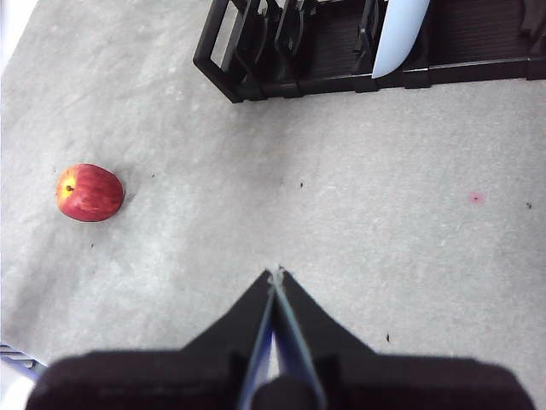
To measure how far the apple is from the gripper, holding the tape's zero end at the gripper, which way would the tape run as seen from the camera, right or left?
left
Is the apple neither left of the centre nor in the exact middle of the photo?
no
